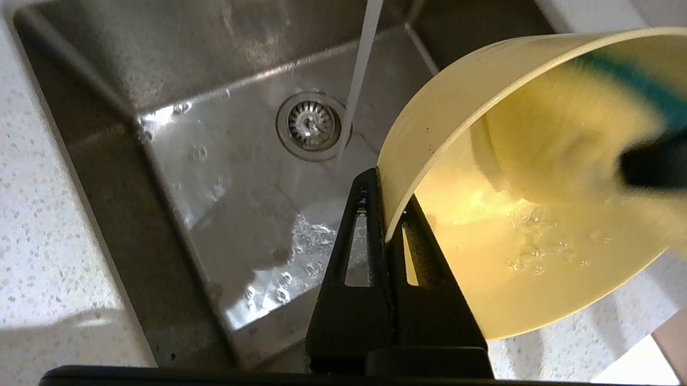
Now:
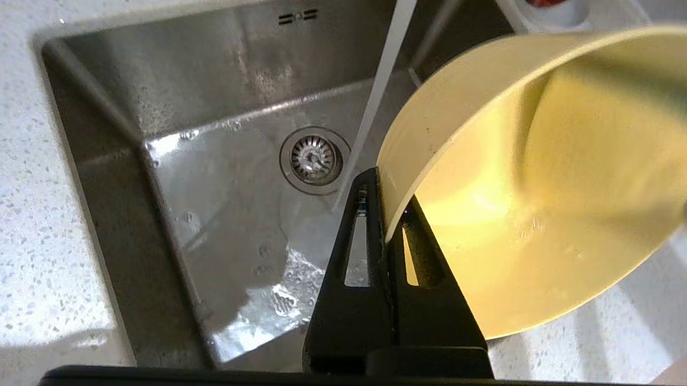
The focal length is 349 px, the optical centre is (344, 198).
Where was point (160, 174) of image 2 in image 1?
[155, 148]
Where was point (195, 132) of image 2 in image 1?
[188, 103]
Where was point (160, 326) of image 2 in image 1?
[166, 296]
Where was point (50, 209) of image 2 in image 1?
[39, 182]
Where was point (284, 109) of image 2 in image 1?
[278, 74]
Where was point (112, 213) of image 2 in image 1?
[106, 186]
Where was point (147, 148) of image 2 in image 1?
[140, 123]
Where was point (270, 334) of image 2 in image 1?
[279, 301]
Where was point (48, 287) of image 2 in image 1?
[45, 259]
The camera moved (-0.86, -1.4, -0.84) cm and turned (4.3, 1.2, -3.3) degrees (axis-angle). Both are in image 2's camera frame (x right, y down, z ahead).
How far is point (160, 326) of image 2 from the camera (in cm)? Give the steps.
Same point in image 1: (166, 296)
Lens distortion: small
Corrected for the turn = (166, 296) rotated by (-4.3, -1.2, 3.3) degrees = (146, 315)
Parallax in x = 146 - 160 = -14 px
Pixels from centre = 146 - 344 = -198 px
Depth = (focal length * move right - pixels from centre * move ahead) / parallax = (349 * (-0.86) - (-198) * (-0.84)) / (-14) = (-300.14 - 166.32) / (-14) = -466.46 / (-14) = 33.3 cm
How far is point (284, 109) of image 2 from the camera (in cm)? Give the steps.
Same point in image 1: (278, 74)
Lens distortion: small
Corrected for the turn = (278, 74) rotated by (-4.3, -1.2, 3.3) degrees = (278, 99)
Parallax in y = 99 - 109 = -10 px
Pixels from centre = 99 - 198 = -99 px
Depth = (focal length * move down - pixels from centre * move ahead) / parallax = (349 * (-1.4) - (-99) * (-0.84)) / (-10) = (-488.6 - 83.16) / (-10) = -571.76 / (-10) = 57.2 cm
